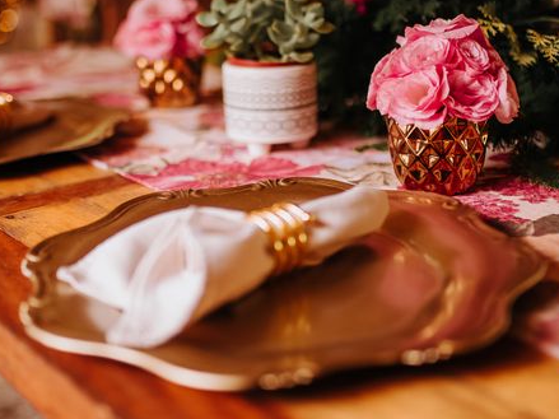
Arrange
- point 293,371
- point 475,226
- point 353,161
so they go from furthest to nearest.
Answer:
point 353,161 → point 475,226 → point 293,371

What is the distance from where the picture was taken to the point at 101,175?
3.00 feet

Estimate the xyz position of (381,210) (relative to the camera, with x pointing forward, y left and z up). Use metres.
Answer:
(0.57, -0.08, 0.00)

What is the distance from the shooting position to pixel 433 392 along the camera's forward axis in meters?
0.44

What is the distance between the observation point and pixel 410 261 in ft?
1.83

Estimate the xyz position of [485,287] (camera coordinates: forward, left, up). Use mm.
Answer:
(509, -137, -51)

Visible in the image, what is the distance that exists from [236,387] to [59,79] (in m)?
1.24

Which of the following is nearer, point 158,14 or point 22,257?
point 22,257

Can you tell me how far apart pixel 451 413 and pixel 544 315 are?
0.45ft

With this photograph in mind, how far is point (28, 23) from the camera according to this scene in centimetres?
665

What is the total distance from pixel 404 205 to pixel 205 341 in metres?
0.26

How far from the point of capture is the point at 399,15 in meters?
0.90

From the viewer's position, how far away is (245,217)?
1.66 feet

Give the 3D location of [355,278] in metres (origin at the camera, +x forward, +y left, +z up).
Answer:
(0.54, -0.05, -0.05)

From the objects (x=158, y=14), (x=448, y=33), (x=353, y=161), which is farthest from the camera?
(x=158, y=14)

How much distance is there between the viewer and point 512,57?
2.81 feet

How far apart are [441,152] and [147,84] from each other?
640 mm

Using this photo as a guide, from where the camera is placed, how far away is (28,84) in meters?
1.48

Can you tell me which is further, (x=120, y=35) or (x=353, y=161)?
(x=120, y=35)

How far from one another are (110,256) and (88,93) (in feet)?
3.16

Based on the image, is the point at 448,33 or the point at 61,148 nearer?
the point at 448,33

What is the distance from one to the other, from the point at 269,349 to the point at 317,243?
0.10 m

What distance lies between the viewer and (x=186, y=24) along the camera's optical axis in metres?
1.20
